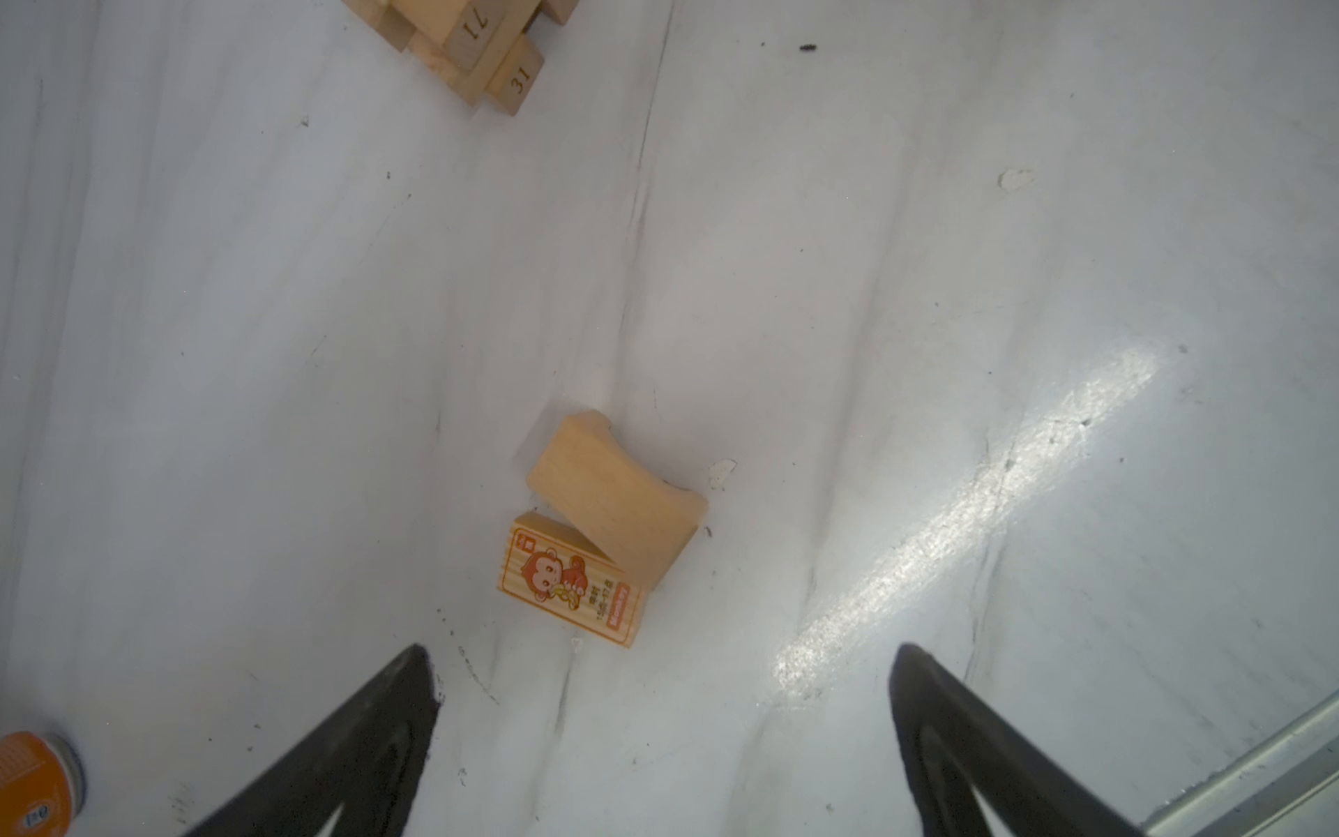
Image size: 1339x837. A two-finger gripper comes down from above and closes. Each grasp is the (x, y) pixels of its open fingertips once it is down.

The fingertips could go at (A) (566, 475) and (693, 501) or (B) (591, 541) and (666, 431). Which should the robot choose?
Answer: B

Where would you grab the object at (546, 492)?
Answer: [[577, 552], [676, 414]]

